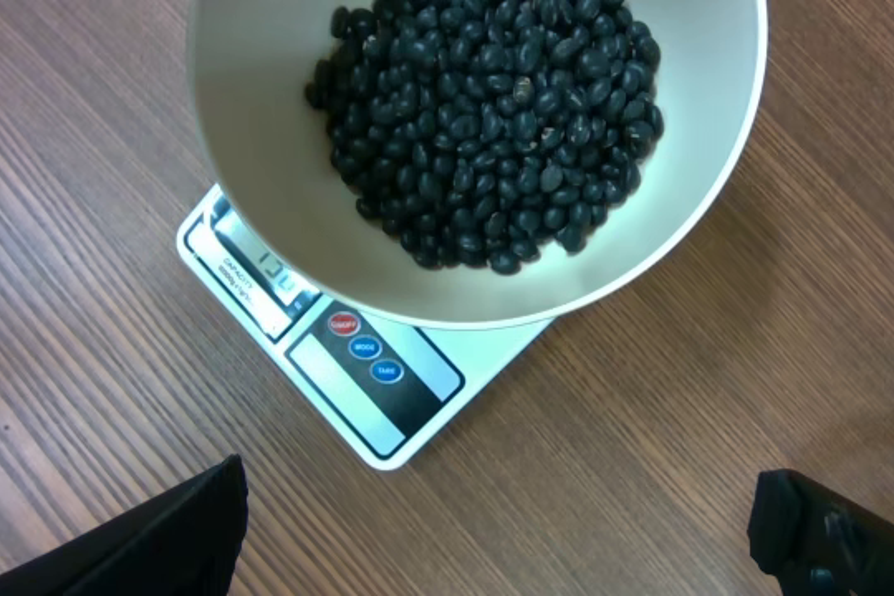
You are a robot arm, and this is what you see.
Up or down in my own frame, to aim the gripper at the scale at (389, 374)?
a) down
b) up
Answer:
a
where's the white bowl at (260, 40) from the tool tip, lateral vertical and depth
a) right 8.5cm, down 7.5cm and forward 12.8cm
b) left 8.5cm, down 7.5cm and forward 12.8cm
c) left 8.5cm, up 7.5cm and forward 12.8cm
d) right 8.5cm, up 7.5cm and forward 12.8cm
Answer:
c
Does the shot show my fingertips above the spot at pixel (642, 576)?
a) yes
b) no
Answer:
a
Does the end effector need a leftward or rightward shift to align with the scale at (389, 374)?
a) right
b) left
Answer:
b
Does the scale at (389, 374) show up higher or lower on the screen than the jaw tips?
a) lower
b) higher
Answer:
b
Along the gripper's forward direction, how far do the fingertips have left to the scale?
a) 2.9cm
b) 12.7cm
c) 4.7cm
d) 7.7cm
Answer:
b
